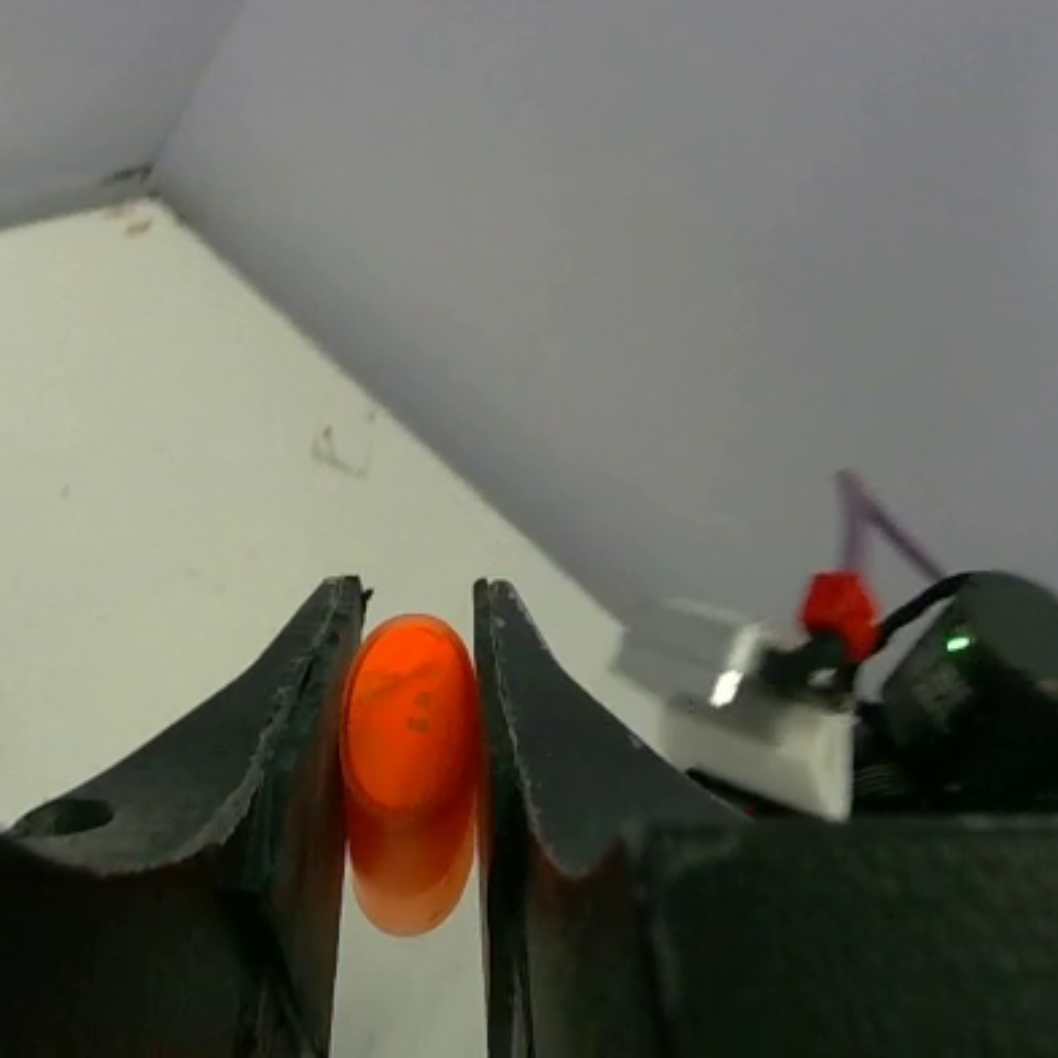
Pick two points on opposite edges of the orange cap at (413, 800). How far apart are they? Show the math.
Actual size ≈ 3.8 cm
Edges: (413, 615), (413, 935)
Size in pixels = 935 − 615 = 320 px
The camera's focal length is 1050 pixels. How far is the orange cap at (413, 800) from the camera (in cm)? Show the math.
Depth = focal length × actual size ÷ size in pixels = 1050 × 3.8 ÷ 320 = 12.5 cm
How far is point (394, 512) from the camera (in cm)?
73.6
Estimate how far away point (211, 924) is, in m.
0.049
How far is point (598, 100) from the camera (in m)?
0.747
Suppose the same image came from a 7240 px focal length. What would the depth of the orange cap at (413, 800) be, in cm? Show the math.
Depth = focal length × actual size ÷ size in pixels = 7240 × 3.8 ÷ 320 = 86.0 cm
